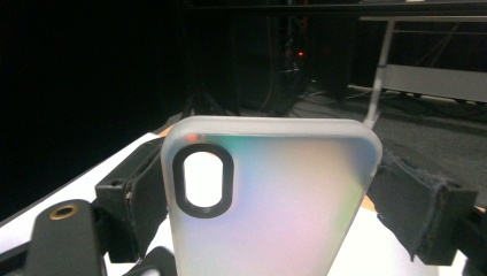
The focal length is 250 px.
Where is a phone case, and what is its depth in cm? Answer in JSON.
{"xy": [300, 162], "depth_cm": 7.4}
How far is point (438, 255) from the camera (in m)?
0.070
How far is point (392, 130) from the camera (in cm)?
155.5
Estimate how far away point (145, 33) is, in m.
1.275
